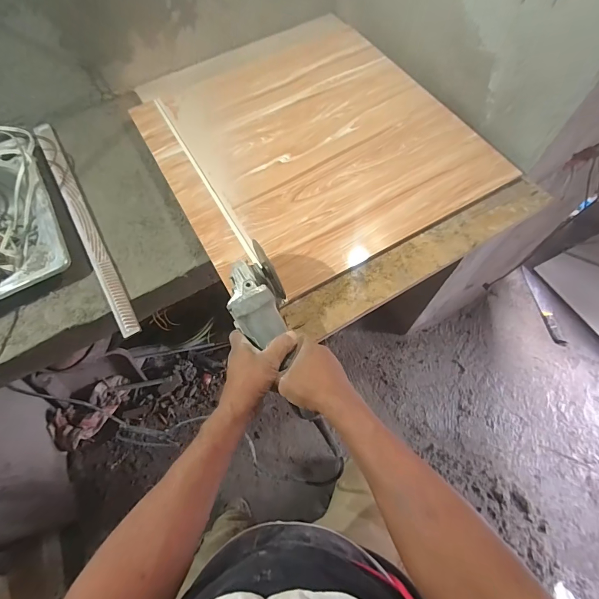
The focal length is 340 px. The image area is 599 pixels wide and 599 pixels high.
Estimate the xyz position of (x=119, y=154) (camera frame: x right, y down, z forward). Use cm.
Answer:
(-41.3, -33.2, 77.5)

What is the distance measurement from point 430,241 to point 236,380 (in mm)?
424

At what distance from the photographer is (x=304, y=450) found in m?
1.326

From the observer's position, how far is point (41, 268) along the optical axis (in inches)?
23.57

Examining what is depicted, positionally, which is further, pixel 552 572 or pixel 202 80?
pixel 552 572

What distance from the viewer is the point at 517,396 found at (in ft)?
4.622

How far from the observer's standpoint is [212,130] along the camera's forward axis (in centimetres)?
73.7

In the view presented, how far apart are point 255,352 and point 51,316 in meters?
0.410

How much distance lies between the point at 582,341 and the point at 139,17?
1953 mm

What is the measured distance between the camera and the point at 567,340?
59.67 inches

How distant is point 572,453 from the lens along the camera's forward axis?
1.323 m

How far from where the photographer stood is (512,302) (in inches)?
62.26

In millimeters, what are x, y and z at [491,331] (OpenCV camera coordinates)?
(862, 146, 1532)

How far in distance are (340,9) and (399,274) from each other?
0.781m

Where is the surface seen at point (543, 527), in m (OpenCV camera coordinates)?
(0.864, 0.808, 1.202)

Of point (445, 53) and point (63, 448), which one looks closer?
point (445, 53)

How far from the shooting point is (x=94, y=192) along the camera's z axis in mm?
718

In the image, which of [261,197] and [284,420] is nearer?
[261,197]

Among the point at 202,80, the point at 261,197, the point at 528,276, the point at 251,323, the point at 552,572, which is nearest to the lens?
the point at 251,323

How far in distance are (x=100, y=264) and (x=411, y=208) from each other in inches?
23.24

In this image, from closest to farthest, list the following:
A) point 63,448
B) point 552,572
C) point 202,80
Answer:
point 202,80, point 552,572, point 63,448

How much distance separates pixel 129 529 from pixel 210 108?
798 mm

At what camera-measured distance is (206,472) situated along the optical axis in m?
0.356
